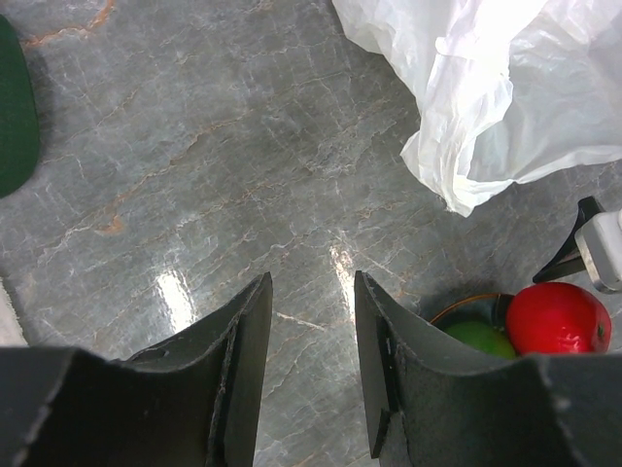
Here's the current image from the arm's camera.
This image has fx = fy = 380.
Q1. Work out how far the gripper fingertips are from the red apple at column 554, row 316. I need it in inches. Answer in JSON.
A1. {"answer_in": 10.2}

